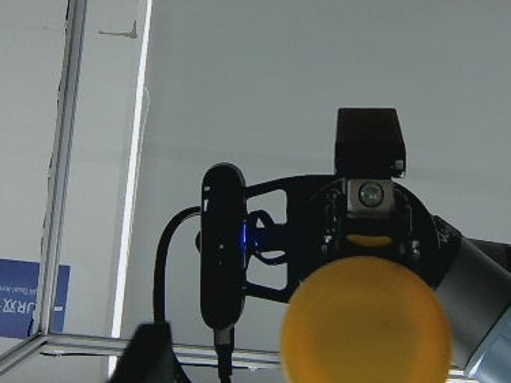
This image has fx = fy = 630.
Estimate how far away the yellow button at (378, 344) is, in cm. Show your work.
Physical size ≈ 7.5 cm
Edge pixels: (281, 344), (450, 344)
Size in pixels = 450 - 281 = 169 px
Depth = focal length · physical size / size in pixels = 630 · 7.5 / 169 = 28.0 cm
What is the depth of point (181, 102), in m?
2.509
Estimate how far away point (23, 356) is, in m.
1.238
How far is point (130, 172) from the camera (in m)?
2.495
